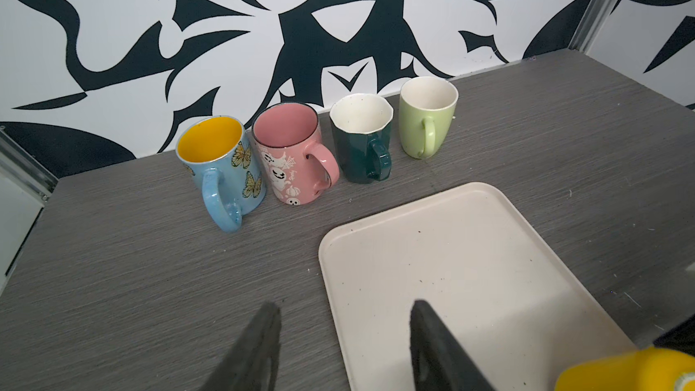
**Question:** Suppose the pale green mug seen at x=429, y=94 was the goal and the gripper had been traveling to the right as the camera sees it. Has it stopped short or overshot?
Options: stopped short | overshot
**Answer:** stopped short

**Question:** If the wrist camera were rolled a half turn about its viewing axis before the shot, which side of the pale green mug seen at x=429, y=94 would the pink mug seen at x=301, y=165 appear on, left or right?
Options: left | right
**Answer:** right

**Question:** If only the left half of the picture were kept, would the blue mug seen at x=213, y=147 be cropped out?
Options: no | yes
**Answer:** no

